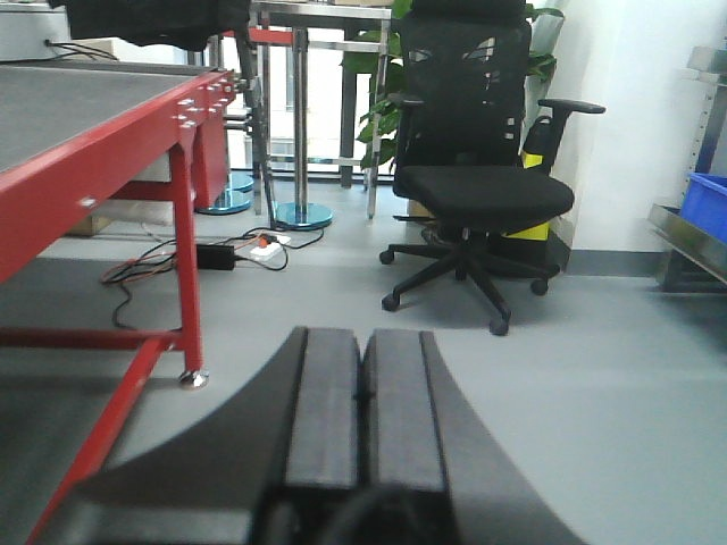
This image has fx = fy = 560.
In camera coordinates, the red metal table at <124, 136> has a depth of 2.8 ft.
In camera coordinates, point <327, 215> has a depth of 8.6 ft.
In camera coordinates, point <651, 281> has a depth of 7.4 ft.
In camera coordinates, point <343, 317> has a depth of 6.1 ft.
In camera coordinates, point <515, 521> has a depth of 0.2 ft.
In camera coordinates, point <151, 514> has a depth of 0.2 ft.
